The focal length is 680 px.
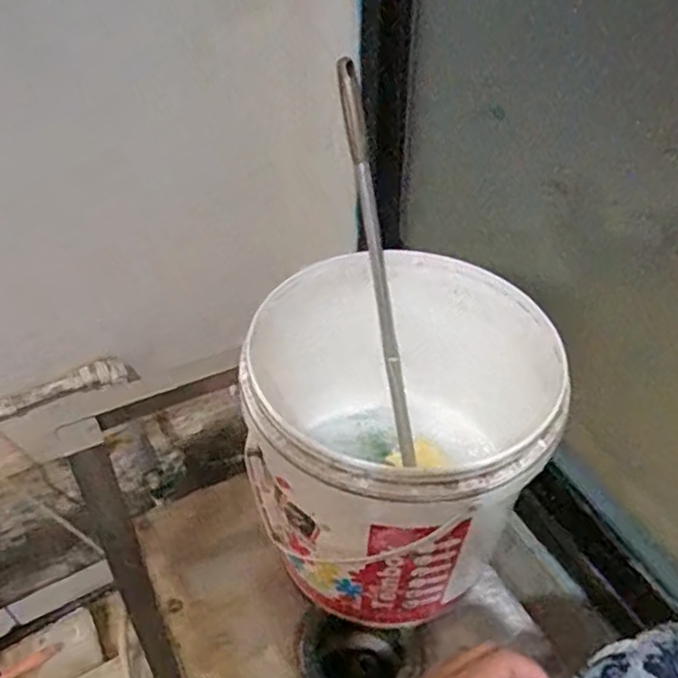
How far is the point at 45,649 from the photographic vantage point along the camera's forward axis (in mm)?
1428

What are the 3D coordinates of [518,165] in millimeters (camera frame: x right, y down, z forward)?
(238, -230, 904)

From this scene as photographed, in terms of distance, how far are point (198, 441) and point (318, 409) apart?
583mm

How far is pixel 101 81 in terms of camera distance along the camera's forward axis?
410mm

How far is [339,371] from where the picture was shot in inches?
33.03

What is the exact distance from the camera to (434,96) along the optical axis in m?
0.85

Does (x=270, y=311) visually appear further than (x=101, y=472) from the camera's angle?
No

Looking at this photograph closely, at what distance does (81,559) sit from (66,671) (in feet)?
0.80

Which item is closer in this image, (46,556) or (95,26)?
(95,26)

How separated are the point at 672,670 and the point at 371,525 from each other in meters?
0.25

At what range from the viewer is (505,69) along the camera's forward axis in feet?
2.68

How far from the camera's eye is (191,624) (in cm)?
76.1

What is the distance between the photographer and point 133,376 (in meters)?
0.98

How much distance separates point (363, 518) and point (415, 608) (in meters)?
0.20

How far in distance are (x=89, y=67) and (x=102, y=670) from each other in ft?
4.58

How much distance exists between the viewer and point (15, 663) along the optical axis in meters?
1.40

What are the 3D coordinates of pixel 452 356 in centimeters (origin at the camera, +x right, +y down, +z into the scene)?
(13.6, 2.1, 81.9)

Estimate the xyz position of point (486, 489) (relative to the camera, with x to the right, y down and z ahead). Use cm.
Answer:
(12.1, 12.4, 56.0)

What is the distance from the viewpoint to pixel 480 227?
0.96 metres

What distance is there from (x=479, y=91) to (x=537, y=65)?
7.2cm

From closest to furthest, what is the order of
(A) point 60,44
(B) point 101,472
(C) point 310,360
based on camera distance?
(A) point 60,44 → (C) point 310,360 → (B) point 101,472

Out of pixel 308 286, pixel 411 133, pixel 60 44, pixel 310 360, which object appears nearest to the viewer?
pixel 60 44

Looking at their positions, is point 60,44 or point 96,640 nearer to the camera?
point 60,44
